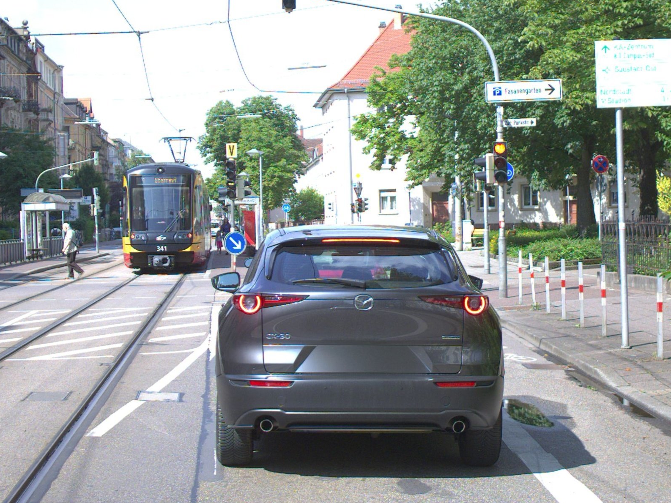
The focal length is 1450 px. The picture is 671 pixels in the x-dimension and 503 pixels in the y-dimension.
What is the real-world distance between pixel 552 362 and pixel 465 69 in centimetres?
3567

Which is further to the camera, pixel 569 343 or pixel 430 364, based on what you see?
pixel 569 343

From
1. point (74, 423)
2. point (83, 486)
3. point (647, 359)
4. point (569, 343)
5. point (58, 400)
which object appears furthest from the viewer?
point (569, 343)

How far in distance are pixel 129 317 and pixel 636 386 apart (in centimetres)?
1154

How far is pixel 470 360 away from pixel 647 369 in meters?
6.74

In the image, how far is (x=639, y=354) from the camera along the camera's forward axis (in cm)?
1617

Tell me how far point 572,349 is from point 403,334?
9528mm

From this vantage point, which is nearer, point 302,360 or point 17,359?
point 302,360

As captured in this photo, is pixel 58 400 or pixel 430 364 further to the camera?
pixel 58 400

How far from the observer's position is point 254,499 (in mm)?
8094

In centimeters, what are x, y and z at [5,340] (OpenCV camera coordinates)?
(-445, 119, 1952)

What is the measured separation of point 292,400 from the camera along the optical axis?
841 cm

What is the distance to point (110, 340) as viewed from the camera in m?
19.3

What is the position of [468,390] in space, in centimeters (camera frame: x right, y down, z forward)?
(78, 81, 851)

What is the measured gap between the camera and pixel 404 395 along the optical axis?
839cm

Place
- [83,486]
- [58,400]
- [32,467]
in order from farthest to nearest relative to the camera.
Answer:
[58,400], [32,467], [83,486]

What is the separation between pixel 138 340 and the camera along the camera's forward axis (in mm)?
19176

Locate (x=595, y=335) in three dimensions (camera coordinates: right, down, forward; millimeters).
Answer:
(3381, 1088, 18896)

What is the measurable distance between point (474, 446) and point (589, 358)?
7.59m

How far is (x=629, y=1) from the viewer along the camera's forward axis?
114 ft

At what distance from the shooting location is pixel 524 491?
333 inches

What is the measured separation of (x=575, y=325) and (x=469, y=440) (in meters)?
11.6

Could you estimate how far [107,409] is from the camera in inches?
466
